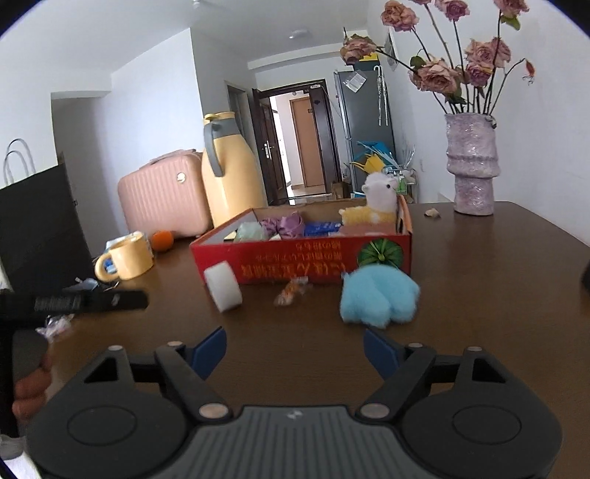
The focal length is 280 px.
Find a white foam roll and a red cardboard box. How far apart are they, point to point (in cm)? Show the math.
White foam roll: pixel (223, 285), depth ≈ 32.9 cm
Red cardboard box: pixel (295, 259), depth ≈ 36.6 cm
Difference in the image plane ≈ 9.5 cm
Depth difference = 36.6 - 32.9 = 3.7 cm
Distance = sqrt(difference in the image plane^2 + depth difference^2) = sqrt(9.5^2 + 3.7^2) = 10.2 cm
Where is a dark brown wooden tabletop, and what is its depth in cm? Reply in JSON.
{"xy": [479, 280], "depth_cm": 30.8}
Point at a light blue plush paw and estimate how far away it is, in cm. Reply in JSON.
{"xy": [377, 296], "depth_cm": 27.1}
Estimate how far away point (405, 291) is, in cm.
27.2
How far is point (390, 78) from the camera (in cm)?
213.9
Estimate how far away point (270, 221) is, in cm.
56.9
